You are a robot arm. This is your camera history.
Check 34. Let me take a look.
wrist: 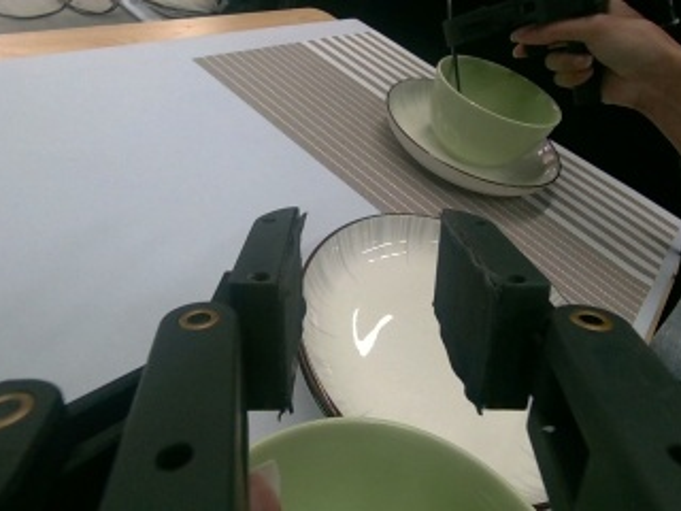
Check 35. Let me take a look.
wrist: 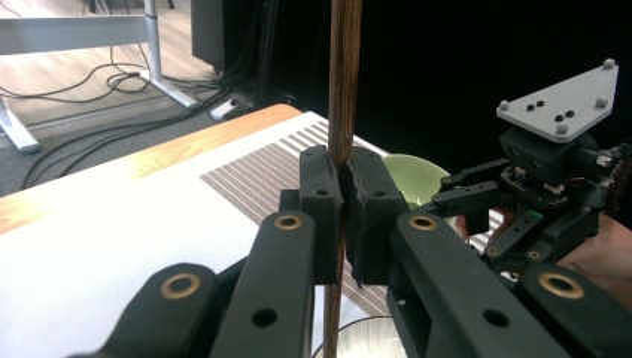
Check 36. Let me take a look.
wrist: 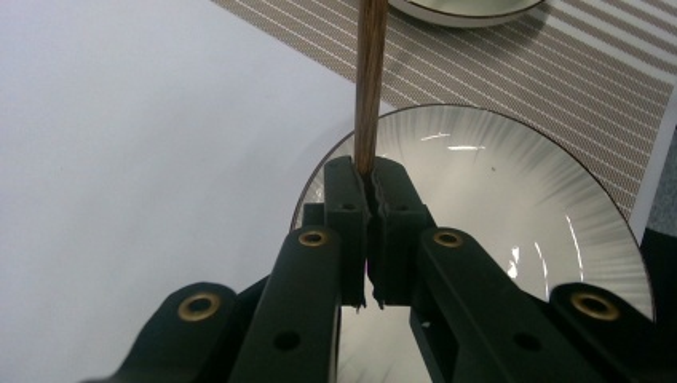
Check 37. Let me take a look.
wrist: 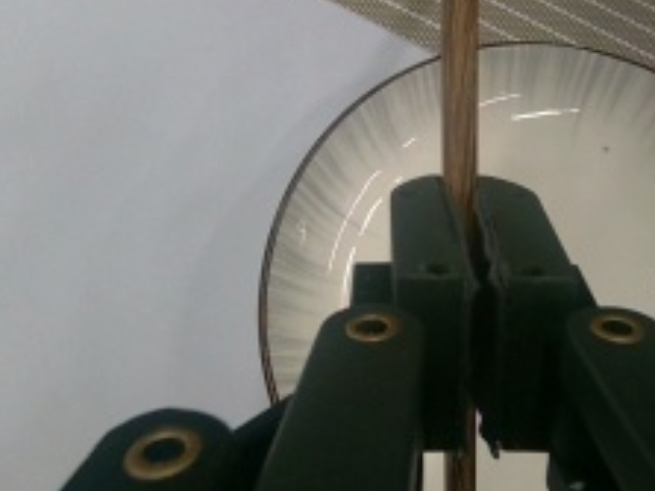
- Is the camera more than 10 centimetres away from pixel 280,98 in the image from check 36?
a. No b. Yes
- b. Yes
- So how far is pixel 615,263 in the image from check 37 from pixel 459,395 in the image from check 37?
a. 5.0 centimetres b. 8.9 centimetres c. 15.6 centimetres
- c. 15.6 centimetres
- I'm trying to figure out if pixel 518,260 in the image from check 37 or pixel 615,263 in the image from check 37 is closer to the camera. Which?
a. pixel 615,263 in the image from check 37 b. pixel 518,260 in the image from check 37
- b. pixel 518,260 in the image from check 37
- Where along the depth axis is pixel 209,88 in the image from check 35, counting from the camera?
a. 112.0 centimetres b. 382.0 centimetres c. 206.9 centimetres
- c. 206.9 centimetres
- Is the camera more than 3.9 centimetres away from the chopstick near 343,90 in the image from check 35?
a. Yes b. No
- a. Yes
